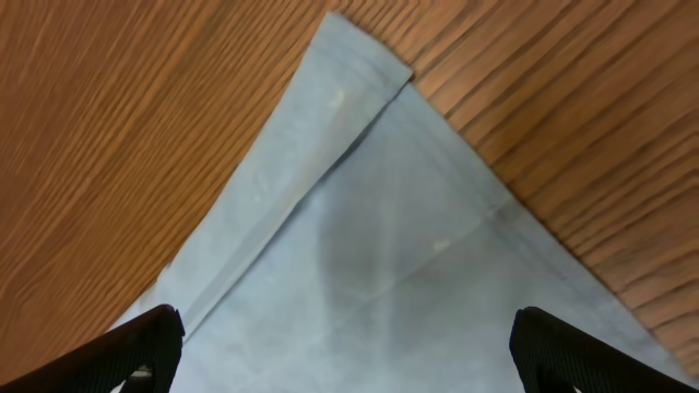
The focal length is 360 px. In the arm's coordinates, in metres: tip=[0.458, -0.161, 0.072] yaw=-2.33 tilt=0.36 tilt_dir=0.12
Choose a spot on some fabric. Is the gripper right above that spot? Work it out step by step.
Fabric: pixel (363, 262)
Going straight down, the gripper lands at: (392, 238)
Error right in the image ≈ -0.015 m
Error up in the image ≈ -0.014 m
Image right, in the arm's axes = (cos(yaw), sin(yaw)) = (cos(-2.33), sin(-2.33)) = (-0.688, -0.725)
Image up, in the arm's axes = (-sin(yaw), cos(yaw)) = (0.725, -0.688)
Move = error right × image right + error up × image up = -0.015 × (-0.688, -0.725) + (-0.014) × (0.725, -0.688) = (0.000, 0.021) m
New position = tip + move = (0.458, -0.161) + (0.000, 0.021) = (0.458, -0.140) m
Distance to move = √(0.000² + 0.021²) = 0.021 m
Lined up (within 0.02 m)? 0.021 ≥ 0.02, so no
